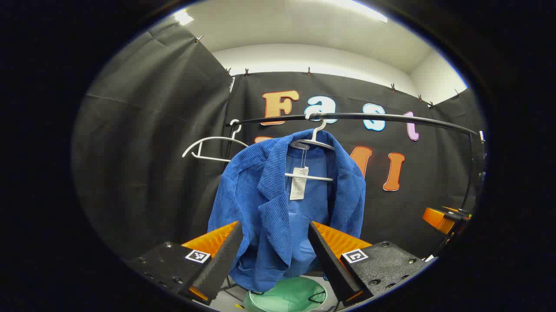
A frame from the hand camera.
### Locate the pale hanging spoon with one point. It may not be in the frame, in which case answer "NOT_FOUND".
NOT_FOUND

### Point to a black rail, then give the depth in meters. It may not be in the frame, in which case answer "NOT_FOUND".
(369,117), 0.264 m

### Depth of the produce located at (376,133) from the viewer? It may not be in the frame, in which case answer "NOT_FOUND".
NOT_FOUND

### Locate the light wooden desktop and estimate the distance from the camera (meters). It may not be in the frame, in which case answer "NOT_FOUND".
NOT_FOUND

